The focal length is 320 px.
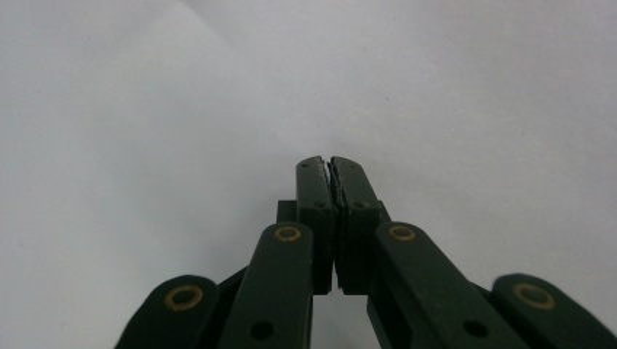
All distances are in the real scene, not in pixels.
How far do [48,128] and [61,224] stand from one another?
4.2 cm

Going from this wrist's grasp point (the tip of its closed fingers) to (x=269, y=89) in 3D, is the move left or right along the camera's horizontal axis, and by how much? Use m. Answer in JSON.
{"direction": "left", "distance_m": 0.023}

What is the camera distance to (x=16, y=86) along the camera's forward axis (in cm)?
14.1

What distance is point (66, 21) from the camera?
13.9 cm

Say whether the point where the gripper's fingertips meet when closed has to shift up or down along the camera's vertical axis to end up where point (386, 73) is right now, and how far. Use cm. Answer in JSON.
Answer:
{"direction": "up", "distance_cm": 4.3}

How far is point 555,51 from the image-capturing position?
0.341ft

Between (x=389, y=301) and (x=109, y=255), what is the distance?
117mm

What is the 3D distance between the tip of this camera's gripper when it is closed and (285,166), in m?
0.02

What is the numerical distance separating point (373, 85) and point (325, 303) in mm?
80

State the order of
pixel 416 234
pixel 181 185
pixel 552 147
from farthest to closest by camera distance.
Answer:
pixel 181 185, pixel 552 147, pixel 416 234

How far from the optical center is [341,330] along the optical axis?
112 millimetres

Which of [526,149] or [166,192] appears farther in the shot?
[166,192]

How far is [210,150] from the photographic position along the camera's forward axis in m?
0.12

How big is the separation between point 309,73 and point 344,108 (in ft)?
0.06

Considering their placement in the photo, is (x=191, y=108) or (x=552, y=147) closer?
(x=552, y=147)

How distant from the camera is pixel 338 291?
0.11m

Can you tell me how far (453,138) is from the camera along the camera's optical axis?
108 mm

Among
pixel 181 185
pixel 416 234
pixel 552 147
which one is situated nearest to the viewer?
pixel 416 234

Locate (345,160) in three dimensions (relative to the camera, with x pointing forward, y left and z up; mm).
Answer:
(113, -13, 5)

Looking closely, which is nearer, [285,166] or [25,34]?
[285,166]

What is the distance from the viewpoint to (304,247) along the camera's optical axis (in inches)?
2.61

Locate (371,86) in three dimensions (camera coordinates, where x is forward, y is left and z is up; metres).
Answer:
(0.115, -0.023, 0.032)

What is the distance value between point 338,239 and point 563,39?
10.1 cm

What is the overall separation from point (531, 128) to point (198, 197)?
12.1 centimetres

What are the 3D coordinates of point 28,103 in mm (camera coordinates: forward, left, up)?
(140, 124, 31)

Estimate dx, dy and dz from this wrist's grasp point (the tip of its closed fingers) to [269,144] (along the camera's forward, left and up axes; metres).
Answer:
(0.007, 0.023, 0.018)

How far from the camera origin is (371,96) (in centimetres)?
11.5
